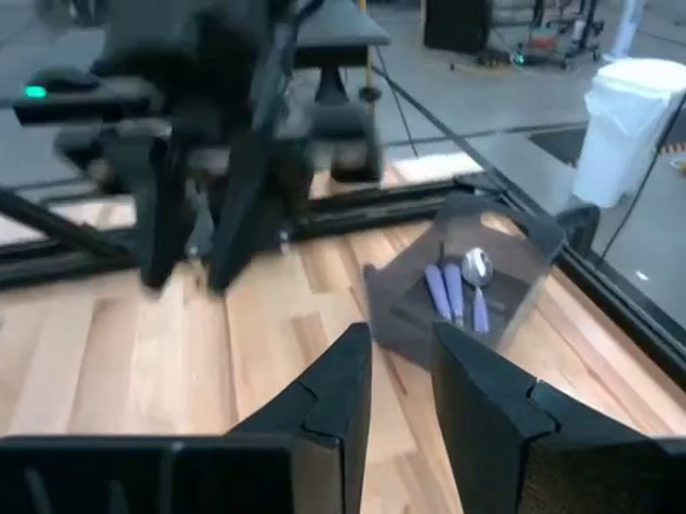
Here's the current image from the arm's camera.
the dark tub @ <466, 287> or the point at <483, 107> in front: The dark tub @ <466, 287>
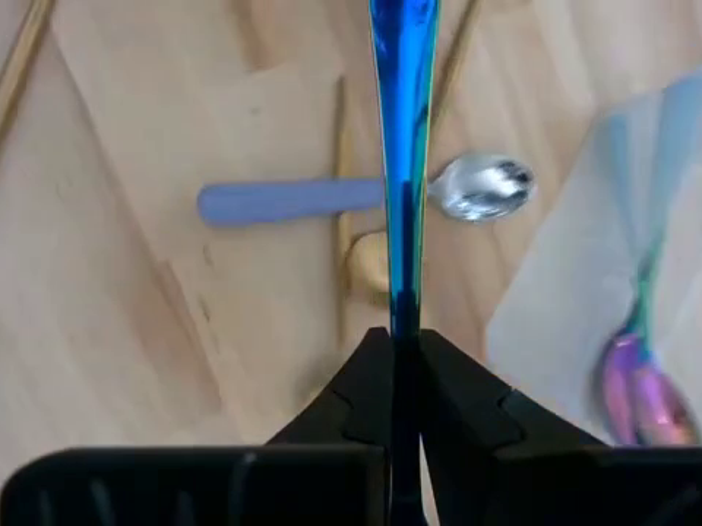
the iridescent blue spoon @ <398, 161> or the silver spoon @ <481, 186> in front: The iridescent blue spoon
